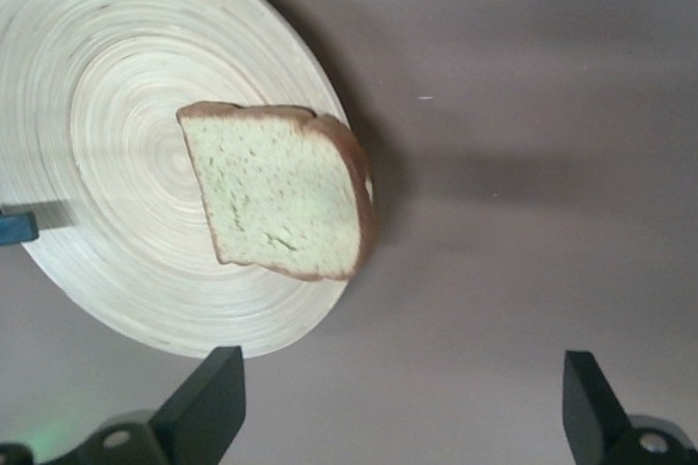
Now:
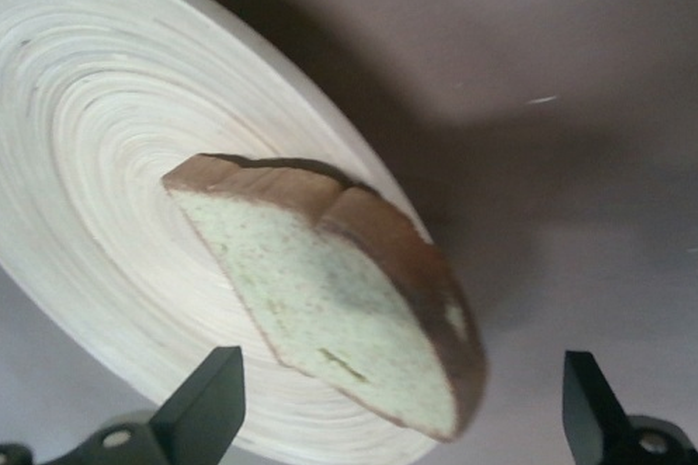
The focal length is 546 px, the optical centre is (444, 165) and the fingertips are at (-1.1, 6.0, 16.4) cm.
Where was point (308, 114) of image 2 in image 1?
[306, 71]
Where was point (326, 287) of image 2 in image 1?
[293, 173]
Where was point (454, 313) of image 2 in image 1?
[369, 185]
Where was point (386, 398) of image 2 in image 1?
[311, 256]
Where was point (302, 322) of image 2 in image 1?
[260, 210]
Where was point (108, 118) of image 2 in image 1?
[138, 68]
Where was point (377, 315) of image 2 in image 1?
[324, 186]
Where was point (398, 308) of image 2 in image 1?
[342, 175]
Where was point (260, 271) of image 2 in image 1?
[239, 174]
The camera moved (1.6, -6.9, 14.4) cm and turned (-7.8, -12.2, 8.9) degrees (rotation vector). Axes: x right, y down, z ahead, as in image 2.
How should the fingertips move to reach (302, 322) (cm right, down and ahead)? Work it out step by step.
In image 1: (260, 210)
Lens distortion: small
With the camera's turn undone = (260, 210) rotated by (7.8, 12.2, -8.9) degrees = (386, 153)
Parallax in y = 153 - 322 = -169 px
Pixels from centre = 153 - 165 = -12 px
Depth = (focal length * move down - pixels from centre * move ahead) / parallax = (546 * (-6.9) - (-12) * 14.4) / (-169) = (-3767.4 - (-172.8)) / (-169) = -3594.6 / (-169) = 21.3 cm
Right of the camera = (x - centre x) * depth / focal length = (302 - 444) * 21.3 / 546 = -5.5 cm
Down from the camera = (y - centre y) * depth / focal length = (322 - 165) * 21.3 / 546 = 6.1 cm
Offset = (right, down, depth) - fingertips = (-5.5, 6.1, 21.3) - (-1.1, 6.0, 16.4) = (-4.4, 0.1, 4.9) cm
Between the fingers? no
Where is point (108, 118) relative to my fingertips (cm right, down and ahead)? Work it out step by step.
In image 1: (138, 68)
Lens distortion: small
With the camera's turn undone = (138, 68) rotated by (7.8, 12.2, -8.9) degrees = (255, 39)
Parallax in x = 255 - 108 = 147 px
Pixels from centre = 255 - 444 = -189 px
Depth = (focal length * move right - pixels from centre * move ahead) / parallax = (546 * 1.6 - (-189) * 14.4) / 147 = (873.6 - (-2721.6)) / 147 = 3595.2 / 147 = 24.5 cm
Right of the camera ≈ -15.3 cm
Down from the camera ≈ -2.1 cm
Offset = (right, down, depth) - fingertips = (-15.3, -2.1, 24.5) - (-1.1, 6.0, 16.4) = (-14.2, -8.1, 8.1) cm
Between the fingers? no
